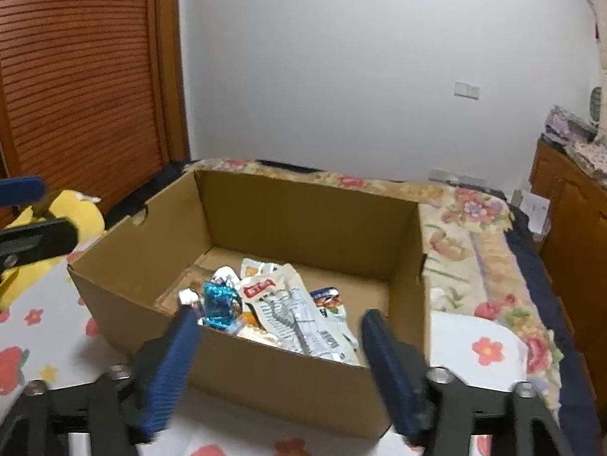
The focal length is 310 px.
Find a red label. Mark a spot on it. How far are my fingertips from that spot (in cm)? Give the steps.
Where the fingertips would meet: pixel (281, 316), depth ≈ 12.9 cm
Red label: pixel (252, 291), depth ≈ 35.3 cm
Ahead = object depth - fingertip depth = 35.3 - 12.9 = 22.4 cm
Right of the fingertips ≈ -3.2 cm
Down from the fingertips ≈ 3.3 cm
Straight-line distance = √(ahead² + right² + down²) = √(22.4² + (-3.2)² + 3.3²) = 22.9 cm
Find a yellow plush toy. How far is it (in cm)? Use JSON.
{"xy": [69, 204], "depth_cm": 64.7}
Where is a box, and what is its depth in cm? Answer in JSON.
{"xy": [359, 243], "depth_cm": 38.5}
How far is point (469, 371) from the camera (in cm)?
26.8
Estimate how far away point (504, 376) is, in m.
0.25
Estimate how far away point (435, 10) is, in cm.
132.3
